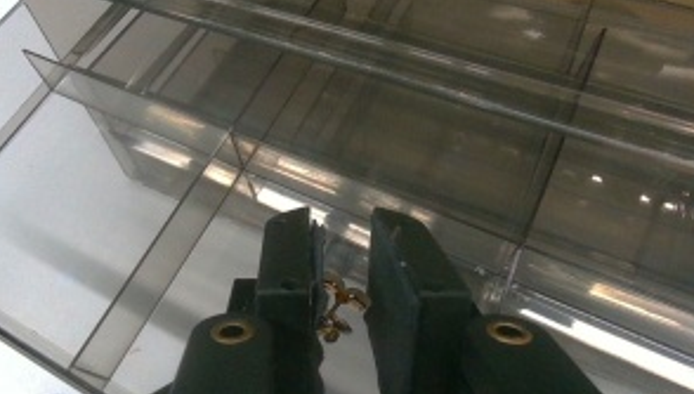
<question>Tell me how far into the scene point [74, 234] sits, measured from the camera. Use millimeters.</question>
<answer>I'd estimate 209 millimeters.</answer>
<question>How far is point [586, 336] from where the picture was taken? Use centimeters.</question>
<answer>Looks like 19.2 centimeters.</answer>
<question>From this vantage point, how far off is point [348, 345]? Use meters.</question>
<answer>Somewhere near 0.186 meters.</answer>
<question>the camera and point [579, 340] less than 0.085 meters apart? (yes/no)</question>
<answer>No.</answer>
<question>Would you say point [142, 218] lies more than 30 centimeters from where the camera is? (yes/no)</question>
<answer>No.</answer>
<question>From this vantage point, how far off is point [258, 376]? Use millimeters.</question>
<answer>Around 60 millimeters.</answer>
